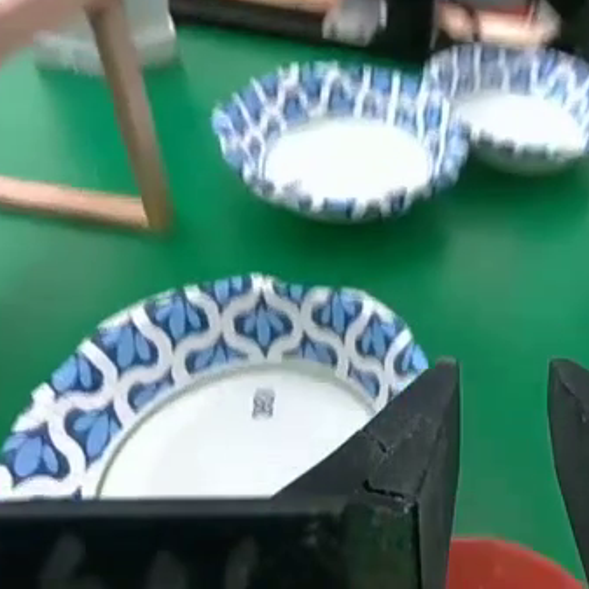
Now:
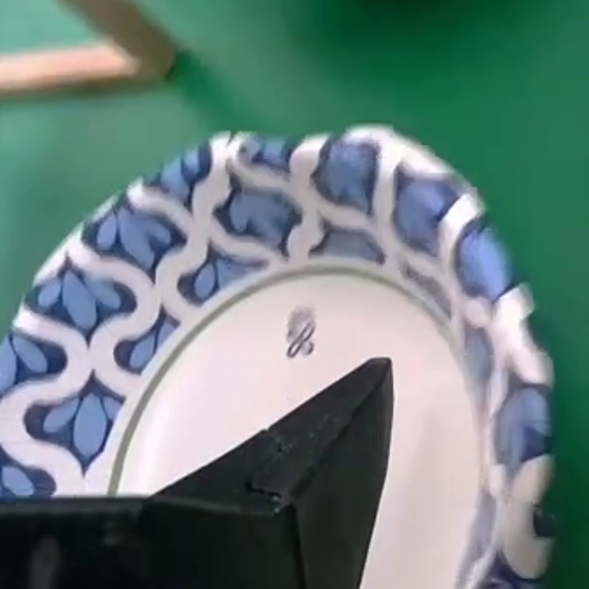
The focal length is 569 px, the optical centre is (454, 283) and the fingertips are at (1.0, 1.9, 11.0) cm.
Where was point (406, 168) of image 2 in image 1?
[377, 313]
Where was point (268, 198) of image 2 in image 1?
[276, 316]
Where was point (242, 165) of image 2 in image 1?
[272, 292]
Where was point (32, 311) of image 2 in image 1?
[95, 345]
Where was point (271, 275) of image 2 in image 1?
[249, 365]
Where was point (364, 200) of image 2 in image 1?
[341, 327]
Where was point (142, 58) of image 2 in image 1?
[150, 218]
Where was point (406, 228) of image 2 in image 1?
[365, 344]
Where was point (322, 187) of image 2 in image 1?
[316, 316]
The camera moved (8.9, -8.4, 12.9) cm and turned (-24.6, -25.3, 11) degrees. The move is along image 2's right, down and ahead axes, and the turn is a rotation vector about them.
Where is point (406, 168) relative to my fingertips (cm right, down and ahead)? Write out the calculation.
Match in image 1: (377, 313)
Lens distortion: small
With the camera's turn undone = (377, 313) rotated by (24.6, 25.3, -11) degrees = (623, 41)
Disparity in x = 623 - 406 = 217 px
Pixels from centre = 623 - 454 = 169 px
Depth = (focal length * move right - pixels from centre * move ahead) / disparity = (569 * 8.9 - 169 * 12.9) / 217 = (5064.1 - 2180.1) / 217 = 2884 / 217 = 13.3 cm
Right of the camera = (x - centre x) * depth / focal length = (406 - 454) * 13.3 / 569 = -1.1 cm
Down from the camera = (y - centre y) * depth / focal length = (168 - 283) * 13.3 / 569 = -2.7 cm
From the fingertips = (right, down, depth) - fingertips = (-1.1, -2.7, 13.3) - (1.0, 1.9, 11.0) = (-2.1, -4.6, 2.3) cm
Is that point where the fingertips would close? no
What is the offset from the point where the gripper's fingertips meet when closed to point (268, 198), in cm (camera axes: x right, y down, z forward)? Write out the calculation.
Match in image 1: (276, 316)
Lens distortion: small
With the camera's turn undone = (276, 316) rotated by (24.6, 25.3, -11) degrees = (518, 73)
Disparity in x = 518 - 268 = 250 px
Pixels from centre = 518 - 454 = 64 px
Depth = (focal length * move right - pixels from centre * move ahead) / disparity = (569 * 8.9 - 64 * 12.9) / 250 = (5064.1 - 825.6) / 250 = 4238.5 / 250 = 17.0 cm
Right of the camera = (x - centre x) * depth / focal length = (268 - 454) * 17.0 / 569 = -5.6 cm
Down from the camera = (y - centre y) * depth / focal length = (198 - 283) * 17.0 / 569 = -2.5 cm
From the fingertips = (right, down, depth) - fingertips = (-5.6, -2.5, 17.0) - (1.0, 1.9, 11.0) = (-6.6, -4.4, 6.0) cm
Is that point where the fingertips would close? no
